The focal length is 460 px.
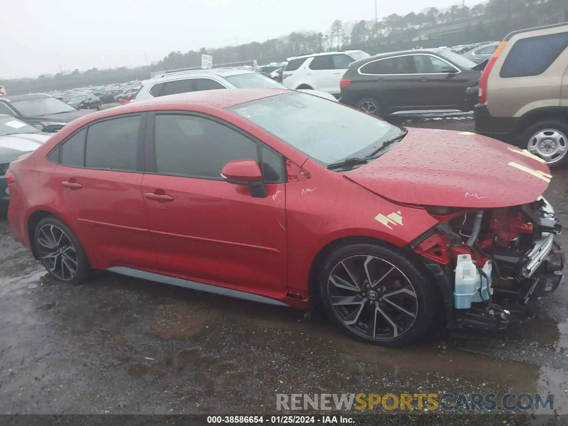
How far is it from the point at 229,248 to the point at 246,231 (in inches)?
8.7

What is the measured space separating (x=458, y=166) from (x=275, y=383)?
5.74 feet

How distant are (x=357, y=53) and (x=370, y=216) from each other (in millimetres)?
12996

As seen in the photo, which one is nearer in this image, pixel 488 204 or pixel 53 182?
pixel 488 204

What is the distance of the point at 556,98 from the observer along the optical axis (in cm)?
567

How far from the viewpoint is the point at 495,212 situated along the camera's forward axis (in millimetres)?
2959

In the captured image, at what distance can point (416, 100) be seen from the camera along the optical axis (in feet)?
32.9

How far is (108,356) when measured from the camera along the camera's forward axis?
127 inches

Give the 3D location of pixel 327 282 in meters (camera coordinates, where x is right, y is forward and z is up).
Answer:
(0.27, 2.91, -0.45)

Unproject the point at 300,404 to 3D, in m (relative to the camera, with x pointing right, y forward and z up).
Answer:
(0.09, 2.57, -1.08)

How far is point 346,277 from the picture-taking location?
9.37ft

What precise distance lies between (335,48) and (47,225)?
50325 mm

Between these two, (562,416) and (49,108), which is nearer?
(562,416)

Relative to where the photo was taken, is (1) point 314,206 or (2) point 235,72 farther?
(2) point 235,72

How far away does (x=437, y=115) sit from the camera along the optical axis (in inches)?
438

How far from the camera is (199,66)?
56.3 meters

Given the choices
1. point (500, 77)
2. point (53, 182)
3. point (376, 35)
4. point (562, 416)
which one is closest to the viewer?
point (562, 416)

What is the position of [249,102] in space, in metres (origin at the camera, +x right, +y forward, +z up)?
(-0.26, 3.52, 0.85)

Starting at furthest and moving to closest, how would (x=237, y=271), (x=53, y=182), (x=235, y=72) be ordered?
(x=235, y=72) > (x=53, y=182) > (x=237, y=271)

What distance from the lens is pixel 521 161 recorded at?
3143mm

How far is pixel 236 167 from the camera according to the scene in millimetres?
2904

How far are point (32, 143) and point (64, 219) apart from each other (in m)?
3.94

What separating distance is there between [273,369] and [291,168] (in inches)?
50.4
